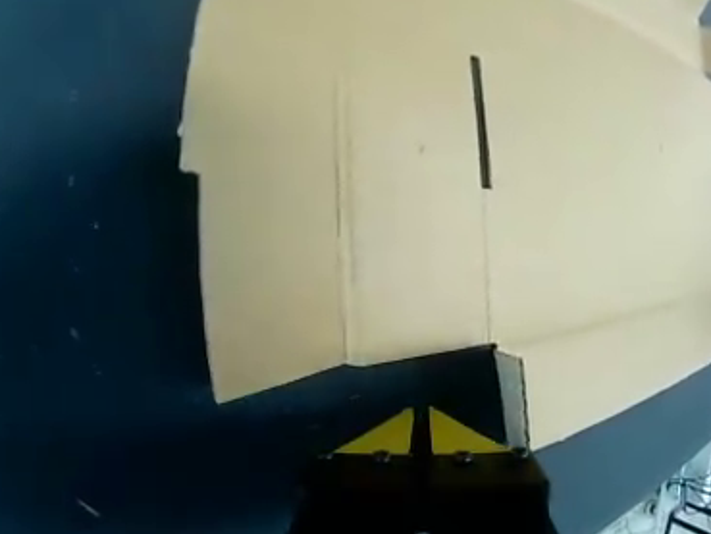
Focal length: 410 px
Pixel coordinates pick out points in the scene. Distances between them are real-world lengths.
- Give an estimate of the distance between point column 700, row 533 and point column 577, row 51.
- Just about 225.6 cm.
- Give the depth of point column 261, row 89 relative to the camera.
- 9.8 cm from the camera.
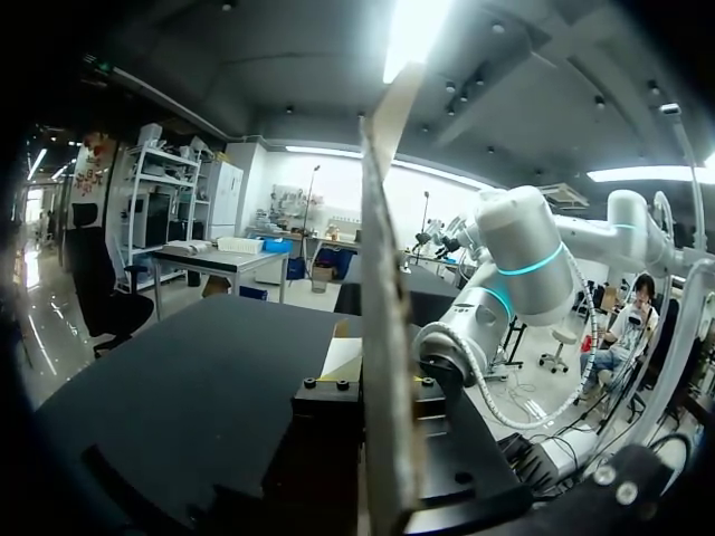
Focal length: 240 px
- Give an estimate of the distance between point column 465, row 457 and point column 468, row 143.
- Just about 499.4 cm.
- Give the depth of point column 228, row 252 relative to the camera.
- 146.0 cm from the camera.
